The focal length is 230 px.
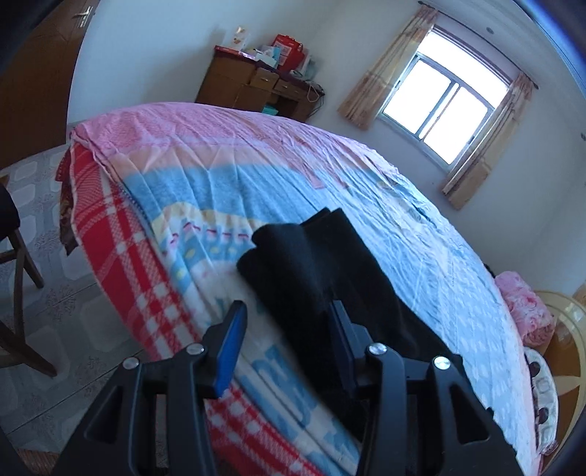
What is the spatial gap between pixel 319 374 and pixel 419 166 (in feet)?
7.715

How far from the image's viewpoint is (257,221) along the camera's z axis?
0.182 m

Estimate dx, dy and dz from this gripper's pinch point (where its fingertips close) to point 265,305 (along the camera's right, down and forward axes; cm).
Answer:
(-1.2, -0.2, 0.0)

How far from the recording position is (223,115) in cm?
33.1

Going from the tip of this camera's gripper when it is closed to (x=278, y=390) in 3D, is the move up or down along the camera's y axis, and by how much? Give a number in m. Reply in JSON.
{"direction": "down", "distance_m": 0.040}

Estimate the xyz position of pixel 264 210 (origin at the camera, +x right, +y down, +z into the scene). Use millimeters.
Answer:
(-20, -35, 197)

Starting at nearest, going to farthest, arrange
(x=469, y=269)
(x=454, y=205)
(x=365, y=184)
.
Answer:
(x=365, y=184) → (x=469, y=269) → (x=454, y=205)

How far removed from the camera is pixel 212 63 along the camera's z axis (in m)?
1.368

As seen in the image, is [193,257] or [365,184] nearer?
[193,257]

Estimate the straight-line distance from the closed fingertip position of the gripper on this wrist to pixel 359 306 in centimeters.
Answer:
6.7

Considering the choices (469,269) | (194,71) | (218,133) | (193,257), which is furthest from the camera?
(194,71)

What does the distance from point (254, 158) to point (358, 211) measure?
188 mm

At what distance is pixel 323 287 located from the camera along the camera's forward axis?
5.59 inches

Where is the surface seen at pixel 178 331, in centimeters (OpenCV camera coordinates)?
(-5.4, 4.1, 9.8)

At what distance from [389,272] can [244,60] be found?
1.819m

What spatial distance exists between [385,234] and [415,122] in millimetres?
2230

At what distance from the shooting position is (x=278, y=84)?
1.532 meters

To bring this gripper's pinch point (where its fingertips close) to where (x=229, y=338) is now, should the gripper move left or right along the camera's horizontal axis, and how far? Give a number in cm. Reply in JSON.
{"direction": "left", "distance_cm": 2.3}

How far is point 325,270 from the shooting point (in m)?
0.158

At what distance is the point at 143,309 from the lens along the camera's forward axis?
0.097 meters

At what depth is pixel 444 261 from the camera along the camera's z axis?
0.472 metres

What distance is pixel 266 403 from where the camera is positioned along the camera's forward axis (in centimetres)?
9.5

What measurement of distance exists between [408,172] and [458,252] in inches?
62.34

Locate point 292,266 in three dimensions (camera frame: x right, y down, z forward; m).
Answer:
(0.004, 0.009, 0.130)

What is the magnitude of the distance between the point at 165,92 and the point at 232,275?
2.038 metres

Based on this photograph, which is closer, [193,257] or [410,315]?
[193,257]

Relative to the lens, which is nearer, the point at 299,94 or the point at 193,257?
the point at 193,257
